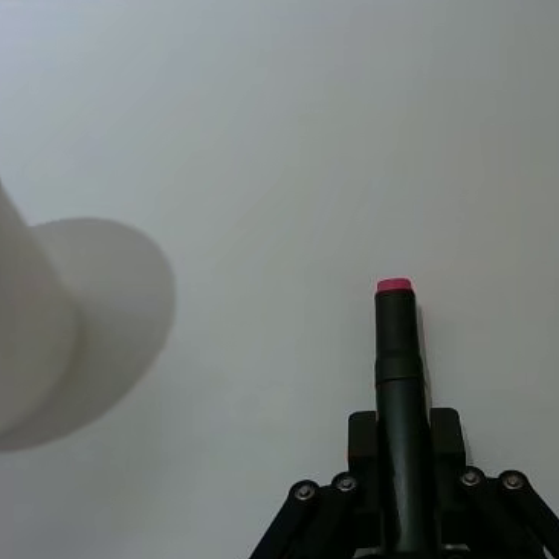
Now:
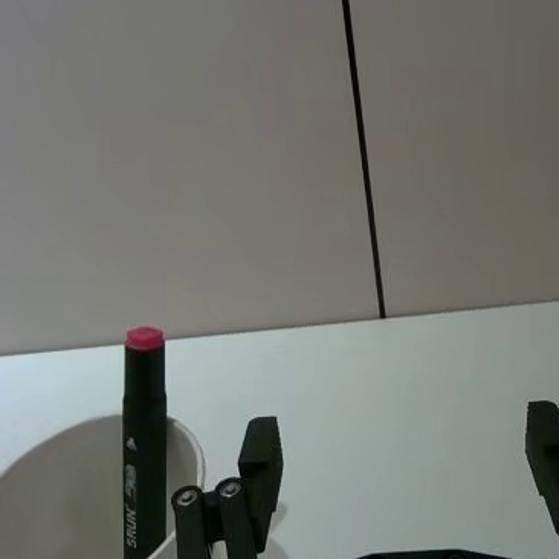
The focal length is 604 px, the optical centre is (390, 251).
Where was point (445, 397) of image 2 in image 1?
[387, 60]
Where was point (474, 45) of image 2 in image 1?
out of view
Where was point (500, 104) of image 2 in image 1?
out of view
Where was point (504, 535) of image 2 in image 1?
[463, 215]
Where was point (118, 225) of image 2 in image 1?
out of view
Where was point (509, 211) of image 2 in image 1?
out of view
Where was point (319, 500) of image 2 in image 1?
[214, 180]
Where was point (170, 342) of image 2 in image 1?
out of view
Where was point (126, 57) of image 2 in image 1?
out of view
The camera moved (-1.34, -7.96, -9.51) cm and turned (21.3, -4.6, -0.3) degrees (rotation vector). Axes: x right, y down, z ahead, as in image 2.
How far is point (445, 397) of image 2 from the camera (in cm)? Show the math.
In image 1: (387, 60)
Lens distortion: small
With the camera's turn undone = (387, 60) rotated by (-21.3, 4.6, 0.3) degrees = (436, 291)
Parallax in y = 291 − 397 = -106 px
Pixels from centre = 291 − 251 = 40 px
Depth = (focal length × move down − pixels from centre × move ahead) ÷ parallax = (604 × (-7.96) − 40 × (-9.51)) ÷ (-106) = (-4807.84 − (-380.4)) ÷ (-106) = -4427.44 ÷ (-106) = 41.8 cm
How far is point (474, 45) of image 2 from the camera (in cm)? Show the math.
In image 1: out of view, so can't triangulate
Depth ≈ 37.1 cm
